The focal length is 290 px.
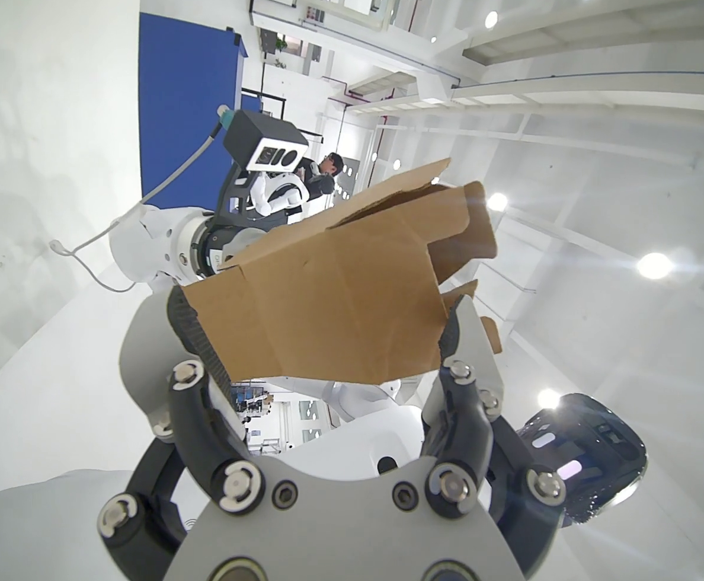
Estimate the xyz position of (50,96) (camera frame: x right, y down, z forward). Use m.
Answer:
(-0.330, -0.213, 0.274)

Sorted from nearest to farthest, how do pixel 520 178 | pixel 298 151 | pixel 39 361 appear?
pixel 298 151
pixel 39 361
pixel 520 178

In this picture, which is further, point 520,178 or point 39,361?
point 520,178

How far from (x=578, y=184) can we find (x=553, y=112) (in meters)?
1.188

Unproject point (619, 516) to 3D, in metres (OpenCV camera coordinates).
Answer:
(2.974, 2.489, 2.796)

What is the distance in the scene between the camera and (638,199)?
3230 millimetres

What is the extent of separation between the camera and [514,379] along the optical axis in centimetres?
473.9

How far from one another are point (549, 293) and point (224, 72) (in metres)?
4.877

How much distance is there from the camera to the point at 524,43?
14.046ft

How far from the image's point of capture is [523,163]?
4741mm

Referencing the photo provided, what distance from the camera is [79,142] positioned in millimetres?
338

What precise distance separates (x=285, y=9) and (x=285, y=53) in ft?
4.827

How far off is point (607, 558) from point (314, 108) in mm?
9650

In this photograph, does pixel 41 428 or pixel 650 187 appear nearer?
pixel 41 428

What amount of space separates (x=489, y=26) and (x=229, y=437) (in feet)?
22.121

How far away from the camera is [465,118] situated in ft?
19.190

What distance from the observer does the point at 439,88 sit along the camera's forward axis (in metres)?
5.611

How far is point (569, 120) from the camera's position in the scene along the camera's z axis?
3.973 metres

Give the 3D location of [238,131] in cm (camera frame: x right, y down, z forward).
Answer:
(-8.5, -11.8, 20.8)

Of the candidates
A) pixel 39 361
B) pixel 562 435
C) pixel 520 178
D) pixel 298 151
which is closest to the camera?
pixel 298 151

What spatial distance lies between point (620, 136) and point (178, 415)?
5.134 meters

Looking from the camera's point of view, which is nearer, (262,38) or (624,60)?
(624,60)

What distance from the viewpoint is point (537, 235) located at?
4.475 meters
